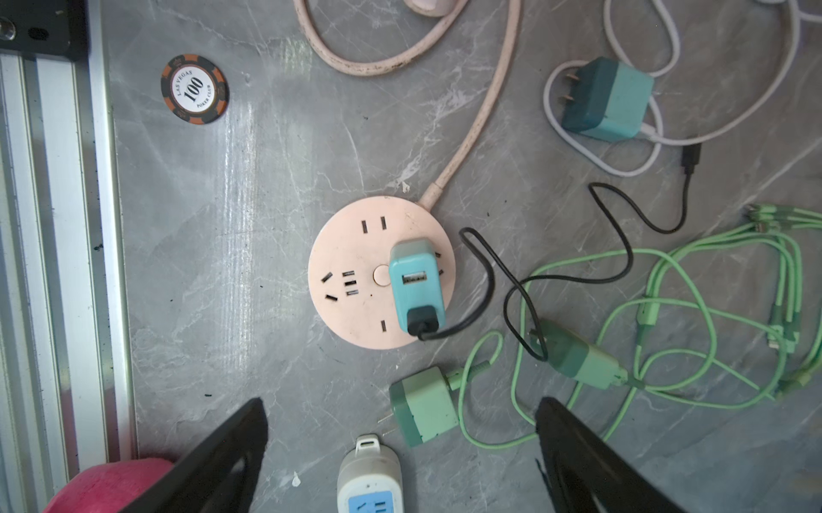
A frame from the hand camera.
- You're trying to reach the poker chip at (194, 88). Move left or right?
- left
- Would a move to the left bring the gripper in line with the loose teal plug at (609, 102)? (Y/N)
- N
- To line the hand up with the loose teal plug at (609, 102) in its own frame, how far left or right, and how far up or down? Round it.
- right: 14 cm / up: 8 cm
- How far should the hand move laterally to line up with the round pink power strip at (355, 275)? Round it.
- left: 3 cm
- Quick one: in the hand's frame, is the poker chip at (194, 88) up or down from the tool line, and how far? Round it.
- up: 9 cm
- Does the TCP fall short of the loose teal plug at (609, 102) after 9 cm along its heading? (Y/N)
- Y
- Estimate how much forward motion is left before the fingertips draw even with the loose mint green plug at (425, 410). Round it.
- approx. 8 cm
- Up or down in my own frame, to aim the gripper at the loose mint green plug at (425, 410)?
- down
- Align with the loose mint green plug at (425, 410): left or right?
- right
